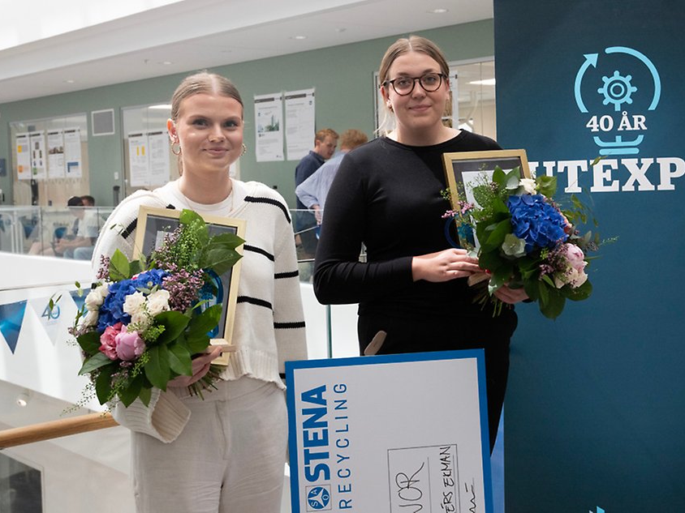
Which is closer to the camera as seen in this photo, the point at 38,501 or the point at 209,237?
the point at 209,237

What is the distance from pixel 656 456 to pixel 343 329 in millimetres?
1379

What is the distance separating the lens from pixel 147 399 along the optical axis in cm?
172

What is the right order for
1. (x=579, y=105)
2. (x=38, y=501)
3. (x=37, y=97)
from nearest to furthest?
1. (x=579, y=105)
2. (x=38, y=501)
3. (x=37, y=97)

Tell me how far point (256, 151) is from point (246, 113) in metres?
0.56

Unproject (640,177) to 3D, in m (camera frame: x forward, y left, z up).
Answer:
(2.84, -0.98, 0.26)

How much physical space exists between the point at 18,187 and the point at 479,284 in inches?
684

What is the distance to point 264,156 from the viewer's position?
12220 mm

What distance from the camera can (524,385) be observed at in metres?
3.12

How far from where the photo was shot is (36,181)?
1732cm

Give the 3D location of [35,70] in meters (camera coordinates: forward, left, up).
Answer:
(12.65, 4.51, 2.73)

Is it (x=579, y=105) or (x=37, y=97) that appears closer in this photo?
(x=579, y=105)

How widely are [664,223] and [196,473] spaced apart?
1767mm

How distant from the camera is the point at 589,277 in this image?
295 cm

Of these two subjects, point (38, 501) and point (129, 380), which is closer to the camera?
point (129, 380)

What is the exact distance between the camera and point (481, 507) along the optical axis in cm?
206

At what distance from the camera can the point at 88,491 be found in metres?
3.94

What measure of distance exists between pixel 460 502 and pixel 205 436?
632mm

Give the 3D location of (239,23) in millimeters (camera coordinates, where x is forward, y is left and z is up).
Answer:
(9095, 1093, 2470)

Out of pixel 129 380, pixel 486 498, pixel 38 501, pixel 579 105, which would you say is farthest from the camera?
pixel 38 501

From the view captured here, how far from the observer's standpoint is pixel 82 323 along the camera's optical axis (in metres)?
1.79

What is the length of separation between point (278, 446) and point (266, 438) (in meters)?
0.06

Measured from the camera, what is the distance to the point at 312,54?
11.2 m
